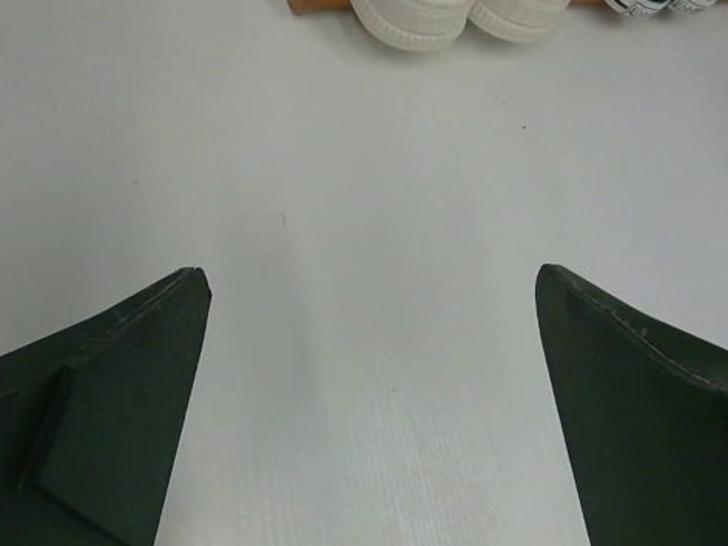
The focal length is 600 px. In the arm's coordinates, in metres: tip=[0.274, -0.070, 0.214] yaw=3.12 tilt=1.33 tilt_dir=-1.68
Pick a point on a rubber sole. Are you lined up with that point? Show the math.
Rubber sole: pixel (407, 19)
Going straight down, the gripper lands at: (246, 392)
Offset right in the picture ≈ 0.072 m
Offset up in the picture ≈ 0.223 m
Picture right, in the arm's axes = (cos(yaw), sin(yaw)) = (cos(3.12), sin(3.12)) = (-1.000, 0.022)
Picture up, in the arm's axes = (-sin(yaw), cos(yaw)) = (-0.022, -1.000)
Move = offset right × picture right + offset up × picture up = 0.072 × (-1.000, 0.022) + 0.223 × (-0.022, -1.000) = (-0.077, -0.221) m
Target = tip + move = (0.274, -0.070) + (-0.077, -0.221) = (0.197, -0.291) m
Distance to move = √((-0.077)² + (-0.221)²) = 0.234 m
Lined up (within 0.02 m)? 0.234 ≥ 0.02, so no
